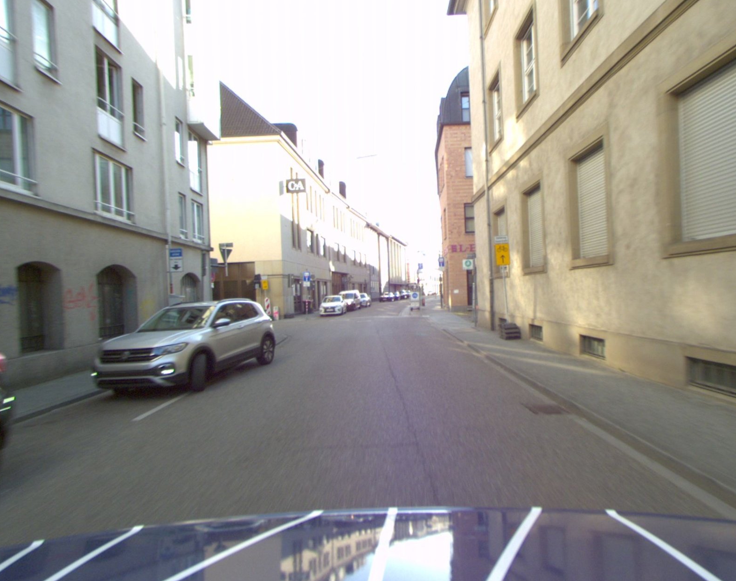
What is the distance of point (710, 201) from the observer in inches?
195

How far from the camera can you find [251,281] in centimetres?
2826

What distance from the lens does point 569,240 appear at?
8416mm

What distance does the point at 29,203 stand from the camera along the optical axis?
858cm

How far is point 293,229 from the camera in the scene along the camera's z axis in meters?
31.5

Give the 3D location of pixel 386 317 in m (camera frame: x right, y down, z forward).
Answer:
(1.31, 1.69, 26.51)

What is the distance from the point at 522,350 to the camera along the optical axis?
10.3 meters

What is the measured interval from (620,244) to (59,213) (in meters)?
10.8

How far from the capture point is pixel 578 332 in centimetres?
814

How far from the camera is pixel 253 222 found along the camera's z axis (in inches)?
1148

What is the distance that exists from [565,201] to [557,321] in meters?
2.62

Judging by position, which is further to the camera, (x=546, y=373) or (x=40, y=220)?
(x=40, y=220)

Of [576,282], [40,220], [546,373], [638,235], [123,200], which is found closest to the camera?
[638,235]

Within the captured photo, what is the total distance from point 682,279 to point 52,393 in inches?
423

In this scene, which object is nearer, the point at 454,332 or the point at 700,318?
the point at 700,318

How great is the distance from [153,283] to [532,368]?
35.8 ft

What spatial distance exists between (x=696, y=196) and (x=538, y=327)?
17.9 feet

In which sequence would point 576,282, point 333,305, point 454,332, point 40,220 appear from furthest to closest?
point 333,305 > point 454,332 > point 40,220 > point 576,282

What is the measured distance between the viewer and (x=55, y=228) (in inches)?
365

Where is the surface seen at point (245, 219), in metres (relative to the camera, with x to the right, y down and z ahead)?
(-8.09, -4.76, 29.20)

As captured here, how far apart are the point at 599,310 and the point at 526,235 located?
432cm

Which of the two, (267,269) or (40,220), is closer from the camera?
(40,220)

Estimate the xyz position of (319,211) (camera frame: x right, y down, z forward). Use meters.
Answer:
(-4.32, -7.30, 39.94)
